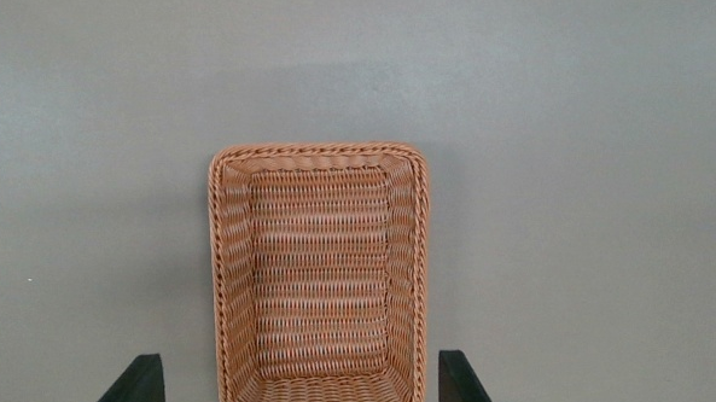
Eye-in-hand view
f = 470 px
Is the basket at (318, 223) less than 30 cm from the gripper's fingertips? Yes or no?
Answer: No
